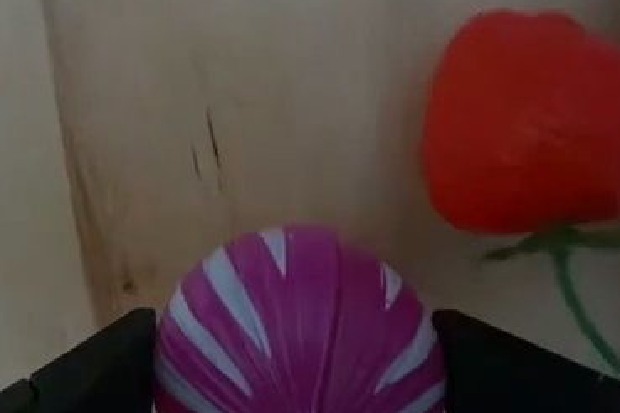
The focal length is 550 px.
**Someone faces the lens and wants the large strawberry at column 550, row 115. Starting from the purple ball, which way should they reach, their left or right? Answer in JSON.**
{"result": "left"}

**In a horizontally flipped copy of this photo, which side of the purple ball would the large strawberry at column 550, row 115 be on: right or left? Answer in JSON.**
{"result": "left"}

**If this photo were rotated 180 degrees, which would then sit nearer the top edge, the large strawberry at column 550, row 115 or the purple ball? Answer in JSON.**
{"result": "the purple ball"}

**Plotting raw top-origin pixel (x, y) centers on a standard y-up chart, which point sits nearer the chart's bottom, the large strawberry at column 550, row 115 or the purple ball? Answer in JSON.**
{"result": "the large strawberry"}

